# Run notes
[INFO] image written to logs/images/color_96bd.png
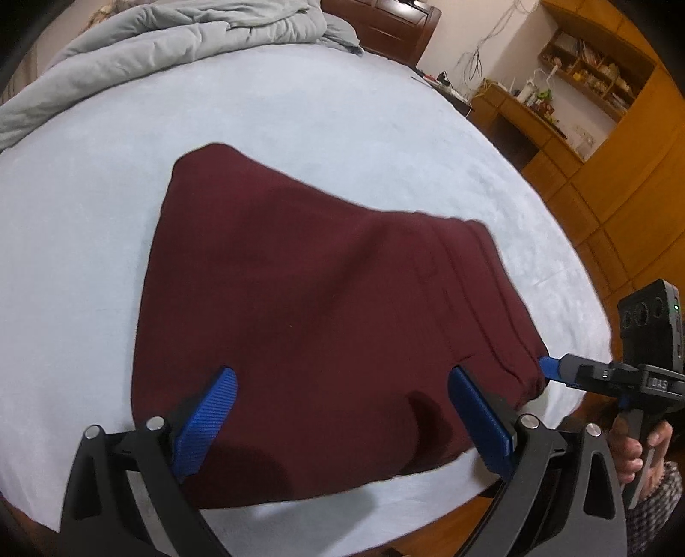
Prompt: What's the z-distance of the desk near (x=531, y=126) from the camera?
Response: 118.9 cm.

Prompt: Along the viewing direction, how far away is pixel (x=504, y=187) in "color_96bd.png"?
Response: 50.6 cm.

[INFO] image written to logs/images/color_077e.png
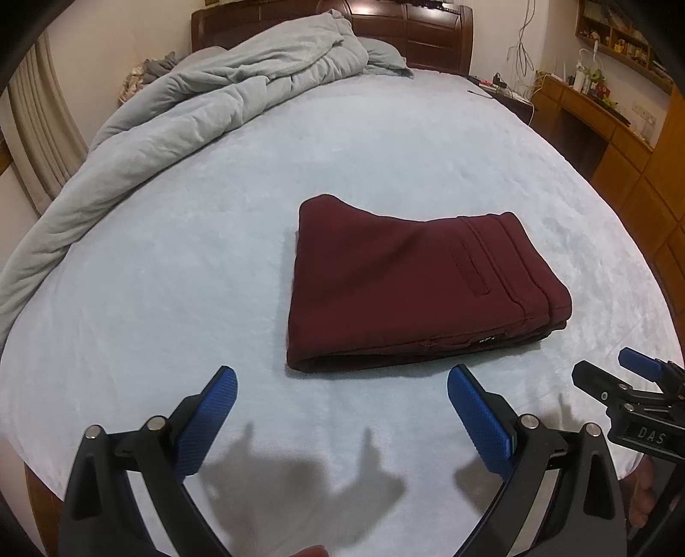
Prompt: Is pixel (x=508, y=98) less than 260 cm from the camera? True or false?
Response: True.

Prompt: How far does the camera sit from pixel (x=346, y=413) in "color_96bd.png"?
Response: 11.2 cm.

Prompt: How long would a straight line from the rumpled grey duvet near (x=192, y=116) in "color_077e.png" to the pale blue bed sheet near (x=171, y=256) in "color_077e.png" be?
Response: 44.1 cm.

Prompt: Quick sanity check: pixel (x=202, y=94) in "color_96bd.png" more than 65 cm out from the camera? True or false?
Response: False.

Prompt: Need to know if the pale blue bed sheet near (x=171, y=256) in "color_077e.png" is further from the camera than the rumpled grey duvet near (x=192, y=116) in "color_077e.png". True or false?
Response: False.

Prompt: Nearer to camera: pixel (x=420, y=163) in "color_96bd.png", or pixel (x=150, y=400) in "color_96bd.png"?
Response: Pixel (x=150, y=400) in "color_96bd.png".

